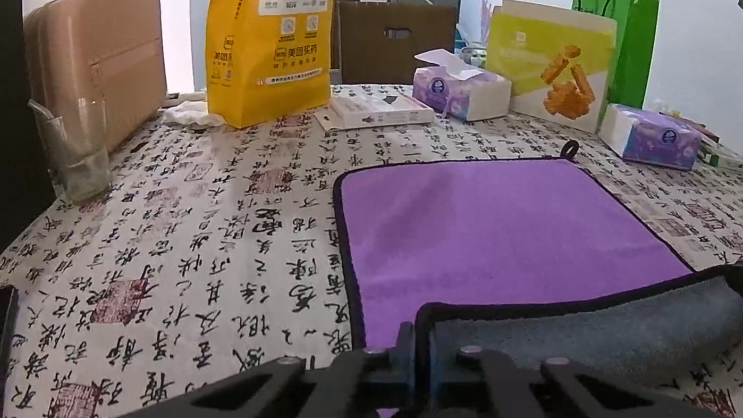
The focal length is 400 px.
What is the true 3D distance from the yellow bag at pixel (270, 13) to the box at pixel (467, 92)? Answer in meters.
About 0.303 meters apart.
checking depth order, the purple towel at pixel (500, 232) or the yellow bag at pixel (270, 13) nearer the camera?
Looks like the purple towel.
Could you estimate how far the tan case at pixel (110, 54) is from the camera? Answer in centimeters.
36.8 centimeters from the camera.
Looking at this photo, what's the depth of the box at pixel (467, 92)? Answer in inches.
The depth is 21.8 inches.
